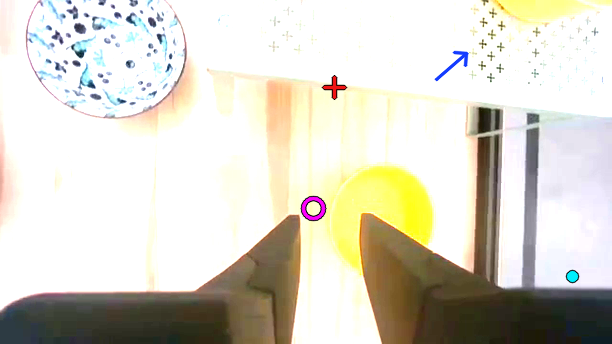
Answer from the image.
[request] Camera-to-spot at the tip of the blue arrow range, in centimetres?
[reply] 22.4
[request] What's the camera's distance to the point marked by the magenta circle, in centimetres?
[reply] 35.4
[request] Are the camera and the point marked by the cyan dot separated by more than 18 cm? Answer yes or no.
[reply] Yes
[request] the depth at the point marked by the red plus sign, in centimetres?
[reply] 20.6
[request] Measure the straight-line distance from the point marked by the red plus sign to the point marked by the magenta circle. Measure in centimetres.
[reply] 17.7
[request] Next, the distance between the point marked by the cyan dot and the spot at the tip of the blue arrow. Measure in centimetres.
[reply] 40.6
